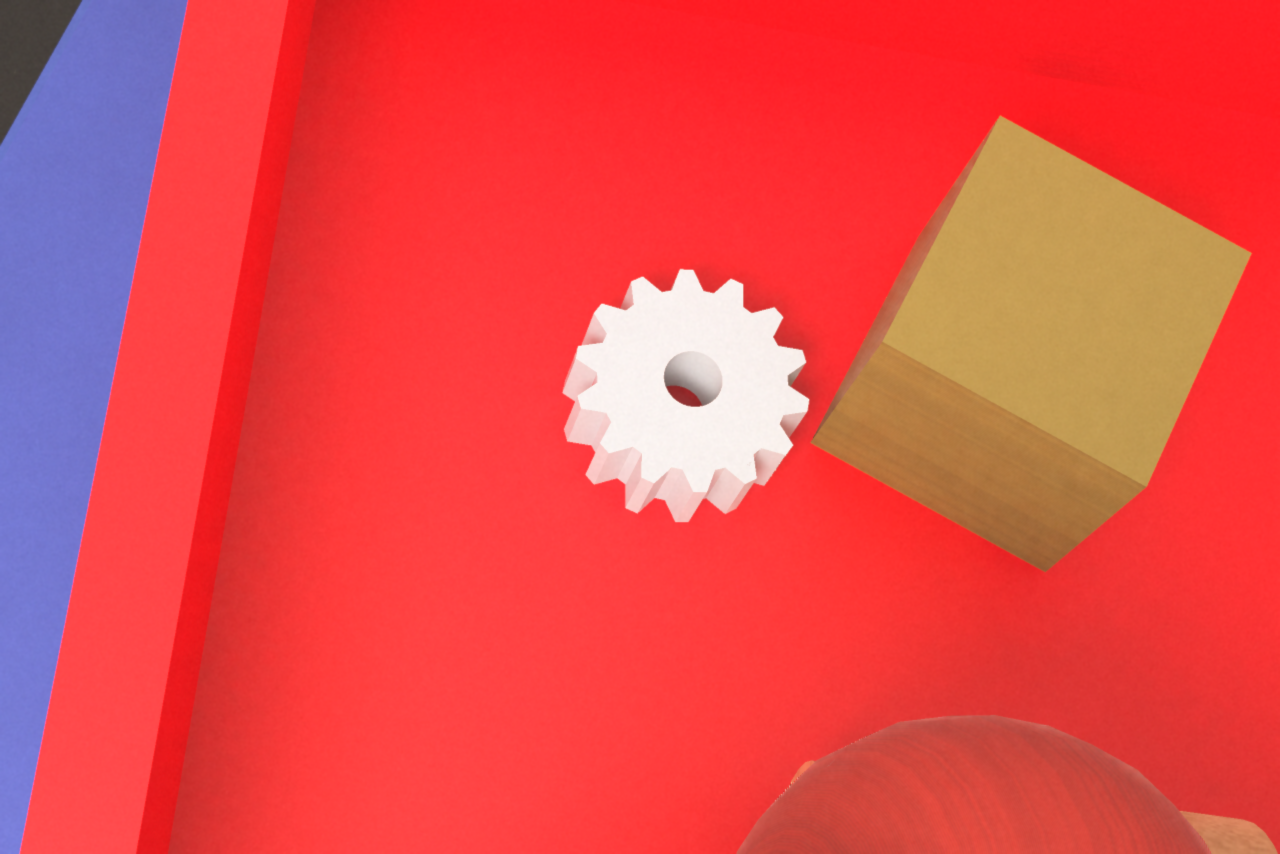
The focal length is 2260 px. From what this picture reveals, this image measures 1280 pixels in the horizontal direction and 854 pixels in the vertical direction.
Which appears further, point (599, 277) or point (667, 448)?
point (599, 277)

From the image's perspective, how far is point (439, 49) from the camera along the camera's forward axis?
387 millimetres

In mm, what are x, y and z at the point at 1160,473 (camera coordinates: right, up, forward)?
(88, -8, 383)

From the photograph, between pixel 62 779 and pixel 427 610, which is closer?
pixel 62 779

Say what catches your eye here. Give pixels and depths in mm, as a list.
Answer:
- block [1033, 348]: 337 mm

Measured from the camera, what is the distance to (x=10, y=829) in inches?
13.12

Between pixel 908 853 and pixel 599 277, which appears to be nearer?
pixel 908 853

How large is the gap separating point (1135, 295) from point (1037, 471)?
0.03 m

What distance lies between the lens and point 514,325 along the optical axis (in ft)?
1.22

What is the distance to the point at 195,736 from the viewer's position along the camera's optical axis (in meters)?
0.34

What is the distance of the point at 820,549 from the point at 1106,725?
54 mm

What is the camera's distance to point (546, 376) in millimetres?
370

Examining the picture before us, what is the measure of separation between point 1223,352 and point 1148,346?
58mm

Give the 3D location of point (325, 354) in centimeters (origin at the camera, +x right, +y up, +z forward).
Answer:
(-5.1, 1.2, 36.4)

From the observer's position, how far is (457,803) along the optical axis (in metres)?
0.34

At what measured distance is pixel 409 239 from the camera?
1.226 feet

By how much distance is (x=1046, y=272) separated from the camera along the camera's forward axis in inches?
13.44

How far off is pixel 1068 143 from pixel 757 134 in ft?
0.19
